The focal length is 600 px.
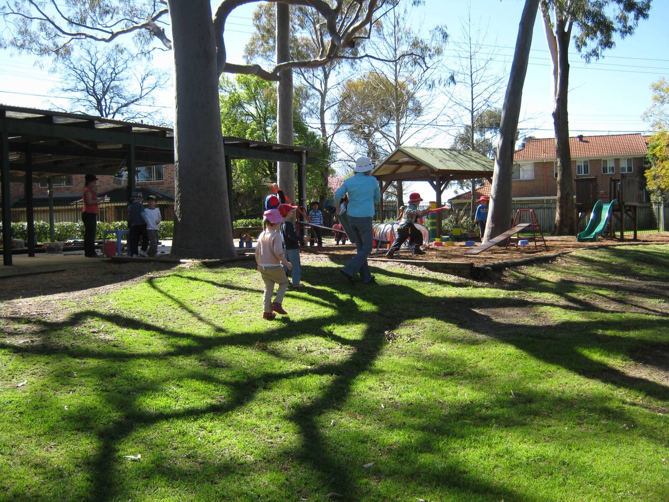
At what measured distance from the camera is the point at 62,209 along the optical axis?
40062 mm

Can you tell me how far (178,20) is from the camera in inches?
456

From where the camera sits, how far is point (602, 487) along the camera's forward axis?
3.66m

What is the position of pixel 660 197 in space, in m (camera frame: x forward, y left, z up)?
(41.50, -22.72, 3.75)

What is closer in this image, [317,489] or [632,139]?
[317,489]

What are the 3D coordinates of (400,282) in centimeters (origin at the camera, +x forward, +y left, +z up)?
(959, -106, -51)

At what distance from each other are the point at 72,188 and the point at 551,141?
3996cm

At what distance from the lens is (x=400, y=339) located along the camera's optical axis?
688cm

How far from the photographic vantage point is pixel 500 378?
5.59 meters

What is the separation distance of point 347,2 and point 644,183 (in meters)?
38.4

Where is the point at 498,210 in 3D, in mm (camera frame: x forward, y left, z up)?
(16938, -4669, 1148)

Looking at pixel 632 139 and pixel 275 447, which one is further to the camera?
pixel 632 139

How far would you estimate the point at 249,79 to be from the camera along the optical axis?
4106 centimetres

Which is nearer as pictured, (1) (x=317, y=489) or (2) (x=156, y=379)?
(1) (x=317, y=489)

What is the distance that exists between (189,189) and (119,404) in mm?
7409

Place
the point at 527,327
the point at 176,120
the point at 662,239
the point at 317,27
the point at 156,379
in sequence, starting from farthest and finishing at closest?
the point at 317,27 → the point at 662,239 → the point at 176,120 → the point at 527,327 → the point at 156,379

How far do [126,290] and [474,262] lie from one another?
22.0 feet

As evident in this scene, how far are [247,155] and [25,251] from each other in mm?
6854

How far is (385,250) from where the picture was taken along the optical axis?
49.5 ft

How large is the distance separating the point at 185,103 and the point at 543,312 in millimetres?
7668

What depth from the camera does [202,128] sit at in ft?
38.1

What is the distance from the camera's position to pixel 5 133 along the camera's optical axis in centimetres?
1162

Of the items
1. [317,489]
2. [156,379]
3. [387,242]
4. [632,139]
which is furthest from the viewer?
[632,139]
